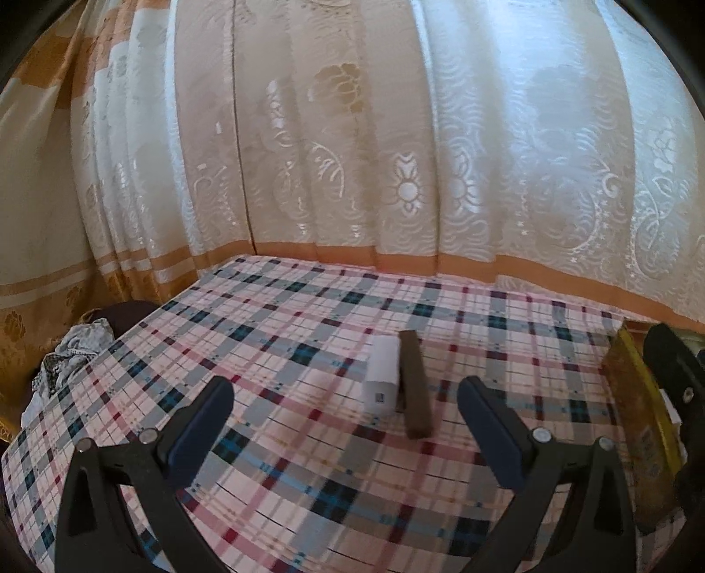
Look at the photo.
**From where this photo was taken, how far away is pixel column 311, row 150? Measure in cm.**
32.4

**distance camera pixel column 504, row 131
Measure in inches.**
9.1

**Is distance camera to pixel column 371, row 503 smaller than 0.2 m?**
yes

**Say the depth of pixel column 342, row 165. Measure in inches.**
12.8

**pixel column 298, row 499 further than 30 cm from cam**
no

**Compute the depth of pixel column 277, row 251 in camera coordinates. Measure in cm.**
44.6

